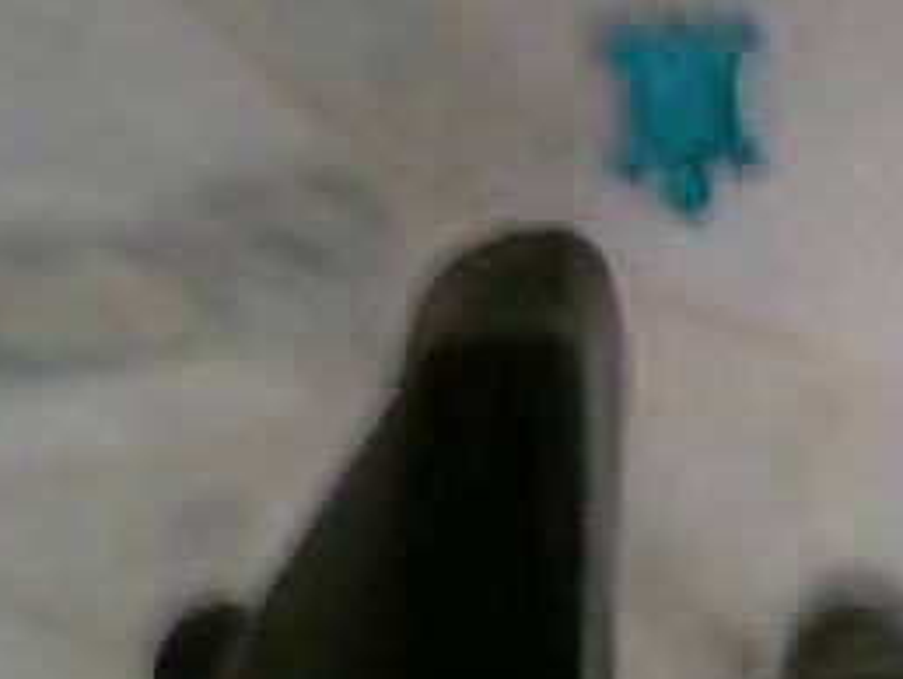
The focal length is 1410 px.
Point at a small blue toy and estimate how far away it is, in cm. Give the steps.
Location: (680, 64)
Edges: (679, 17), (698, 223)
Size in pixels = √((698 - 679)² + (223 - 17)²) = 207 px
True size ≈ 9.3 cm
Distance from the camera = focal length × true size / size in pixels = 1410 × 9.3 / 207 = 63.3 cm
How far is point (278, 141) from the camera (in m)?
0.661
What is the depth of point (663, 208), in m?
0.636
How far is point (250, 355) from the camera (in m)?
0.653
